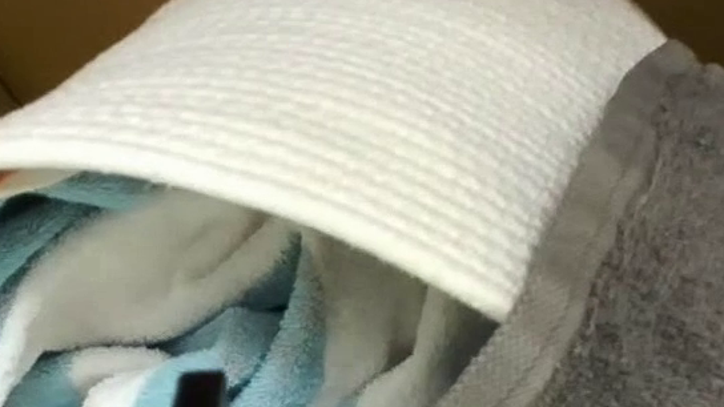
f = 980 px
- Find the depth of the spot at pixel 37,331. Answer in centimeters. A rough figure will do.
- 37 cm.
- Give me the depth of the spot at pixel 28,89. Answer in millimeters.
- 675 mm.
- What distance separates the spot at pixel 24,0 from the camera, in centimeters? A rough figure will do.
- 64 cm.
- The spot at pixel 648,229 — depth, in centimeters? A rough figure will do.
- 28 cm.
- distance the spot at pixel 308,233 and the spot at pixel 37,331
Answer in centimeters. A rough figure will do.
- 11 cm.
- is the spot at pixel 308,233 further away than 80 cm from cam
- No.
